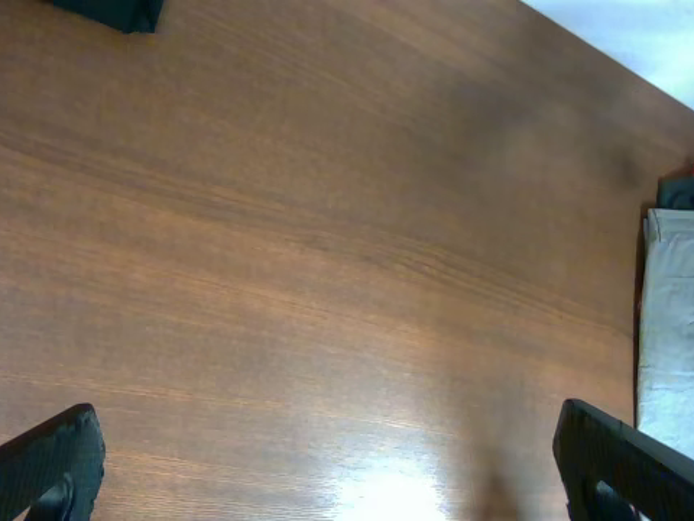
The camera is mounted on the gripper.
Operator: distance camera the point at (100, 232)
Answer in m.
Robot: Its depth is about 0.412 meters.
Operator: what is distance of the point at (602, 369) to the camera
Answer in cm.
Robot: 67.2 centimeters, roughly.
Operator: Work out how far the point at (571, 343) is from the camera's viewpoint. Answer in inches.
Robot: Somewhere near 25.6 inches.
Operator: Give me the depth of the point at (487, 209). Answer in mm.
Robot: Estimated at 607 millimeters.
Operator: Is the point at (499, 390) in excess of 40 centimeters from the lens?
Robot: Yes
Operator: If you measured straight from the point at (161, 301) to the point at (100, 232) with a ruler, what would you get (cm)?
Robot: I'd say 8.2 centimeters.
